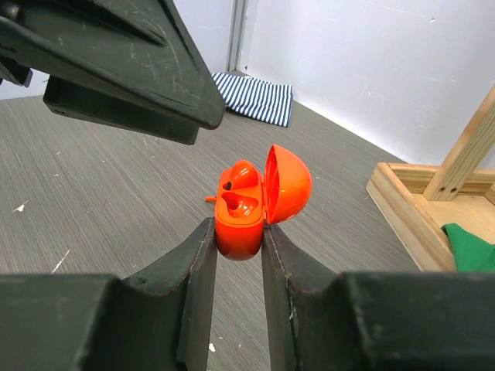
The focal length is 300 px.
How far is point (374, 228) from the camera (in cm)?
42.4
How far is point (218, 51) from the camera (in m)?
0.864
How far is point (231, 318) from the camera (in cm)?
29.2
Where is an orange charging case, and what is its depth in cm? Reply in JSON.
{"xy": [251, 199], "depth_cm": 13.0}
